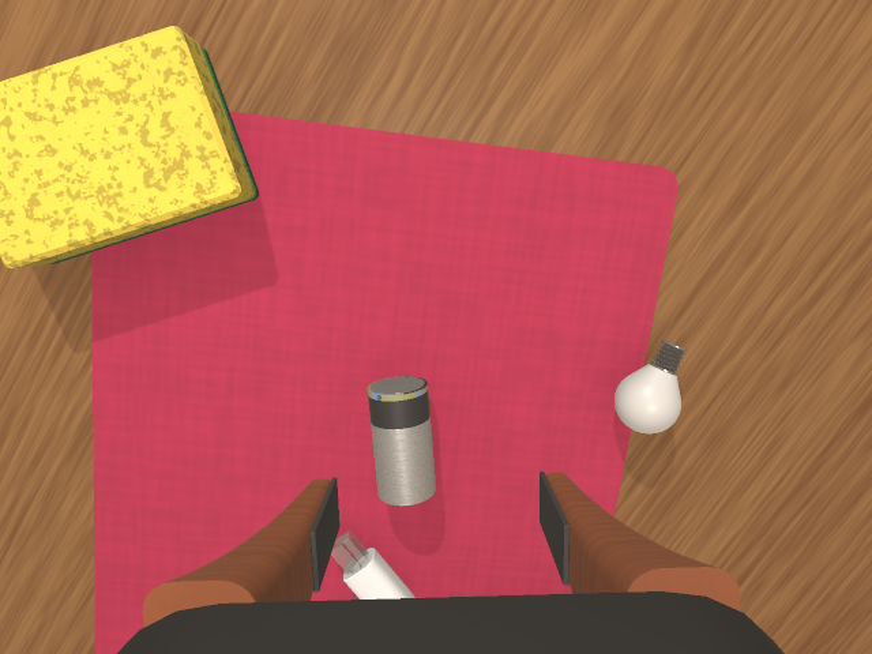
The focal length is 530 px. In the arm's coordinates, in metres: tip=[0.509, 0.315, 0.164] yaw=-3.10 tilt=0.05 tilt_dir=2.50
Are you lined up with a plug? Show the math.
Plug: pixel (367, 571)
Going straight down, the gripper lands at: (429, 399)
Gap right in the image ≈ -0.031 m
Gap up in the image ≈ -0.076 m
Image right, in the arm's axes = (cos(yaw), sin(yaw)) = (cos(-3.10), sin(-3.10)) = (-0.999, -0.042)
Image up, in the arm's axes = (-sin(yaw), cos(yaw)) = (0.042, -0.999)
Move = gap right × image right + gap up × image up = -0.031 × (-0.999, -0.042) + (-0.076) × (0.042, -0.999) = (0.028, 0.077) m
Goal = tip + move = (0.509, 0.315) + (0.028, 0.077) = (0.537, 0.392) m
Distance to move = √(0.028² + 0.077²) = 0.082 m
Lined up (within 0.02 m)? 0.082 ≥ 0.02, so no
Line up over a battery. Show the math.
Battery: pixel (402, 439)
Going straight down, the gripper lands at: (429, 399)
Gap right in the image ≈ -0.012 m
Gap up in the image ≈ -0.007 m
Image right, in the arm's axes = (cos(yaw), sin(yaw)) = (cos(-3.10), sin(-3.10)) = (-0.999, -0.042)
Image up, in the arm's axes = (-sin(yaw), cos(yaw)) = (0.042, -0.999)
Move = gap right × image right + gap up × image up = -0.012 × (-0.999, -0.042) + (-0.007) × (0.042, -0.999) = (0.012, 0.007) m
Goal = tip + move = (0.509, 0.315) + (0.012, 0.007) = (0.521, 0.322) m
Distance to move = √(0.012² + 0.007²) = 0.014 m
Lined up already (within 0.02 m)? 0.014 < 0.02, so yes
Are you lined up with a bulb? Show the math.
Bulb: pixel (651, 393)
Going straight down, the gripper lands at: (429, 399)
Gap right in the image ≈ 0.092 m
Gap up in the image ≈ 0.008 m
Image right, in the arm's axes = (cos(yaw), sin(yaw)) = (cos(-3.10), sin(-3.10)) = (-0.999, -0.042)
Image up, in the arm's axes = (-sin(yaw), cos(yaw)) = (0.042, -0.999)
Move = gap right × image right + gap up × image up = 0.092 × (-0.999, -0.042) + 0.008 × (0.042, -0.999) = (-0.092, -0.012) m
Goal = tip + move = (0.509, 0.315) + (-0.092, -0.012) = (0.417, 0.303) m
Distance to move = √((-0.092)² + (-0.012)²) = 0.093 m
Lined up (within 0.02 m)? 0.093 ≥ 0.02, so no
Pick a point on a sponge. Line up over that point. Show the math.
Sponge: pixel (115, 149)
Going straight down, the gripper lands at: (429, 399)
Gap right in the image ≈ -0.113 m
Gap up in the image ≈ 0.109 m
Image right, in the arm's axes = (cos(yaw), sin(yaw)) = (cos(-3.10), sin(-3.10)) = (-0.999, -0.042)
Image up, in the arm's axes = (-sin(yaw), cos(yaw)) = (0.042, -0.999)
Move = gap right × image right + gap up × image up = -0.113 × (-0.999, -0.042) + 0.109 × (0.042, -0.999) = (0.117, -0.104) m
Goal = tip + move = (0.509, 0.315) + (0.117, -0.104) = (0.626, 0.211) m
Distance to move = √(0.117² + (-0.104)²) = 0.157 m
Lined up already (within 0.02 m)? 0.157 ≥ 0.02, so no
